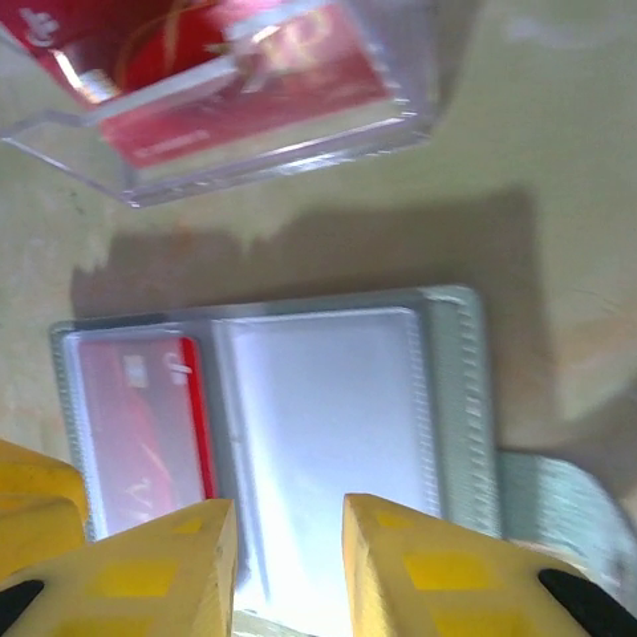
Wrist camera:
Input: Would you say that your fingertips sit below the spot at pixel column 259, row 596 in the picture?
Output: No.
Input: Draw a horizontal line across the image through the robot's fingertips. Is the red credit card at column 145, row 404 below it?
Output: No.
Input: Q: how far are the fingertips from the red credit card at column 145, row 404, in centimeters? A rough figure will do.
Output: About 9 cm straight-line.
